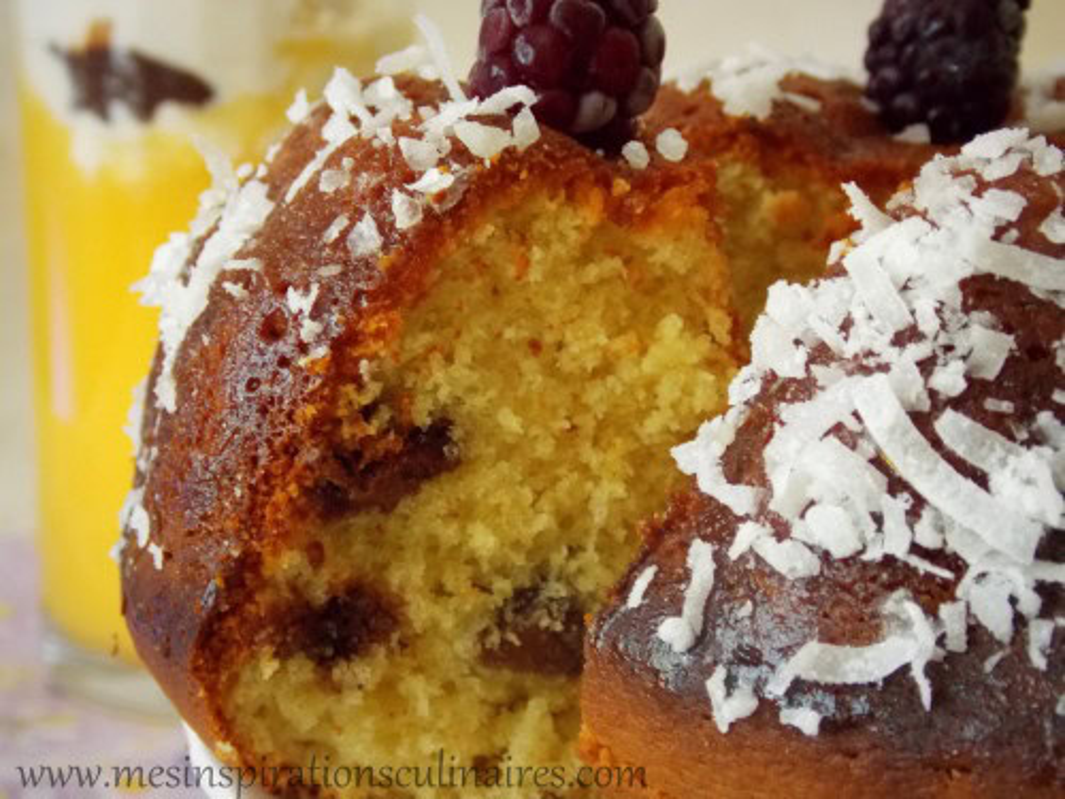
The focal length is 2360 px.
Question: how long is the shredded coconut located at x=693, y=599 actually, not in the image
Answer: approximately 12 millimetres

